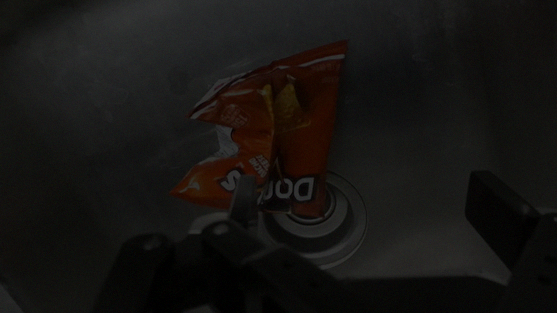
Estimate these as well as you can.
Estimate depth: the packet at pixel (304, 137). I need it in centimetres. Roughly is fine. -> around 30 cm
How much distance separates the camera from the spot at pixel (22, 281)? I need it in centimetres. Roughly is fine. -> around 28 cm
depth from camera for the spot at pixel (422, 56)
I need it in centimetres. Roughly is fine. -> around 30 cm
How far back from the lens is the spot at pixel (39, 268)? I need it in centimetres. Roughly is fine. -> around 30 cm
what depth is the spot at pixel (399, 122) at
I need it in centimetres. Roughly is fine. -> around 33 cm
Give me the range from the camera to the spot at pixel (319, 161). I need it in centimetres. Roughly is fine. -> around 31 cm
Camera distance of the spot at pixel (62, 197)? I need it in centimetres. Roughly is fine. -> around 34 cm
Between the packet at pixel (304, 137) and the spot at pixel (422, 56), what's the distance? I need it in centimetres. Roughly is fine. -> around 11 cm
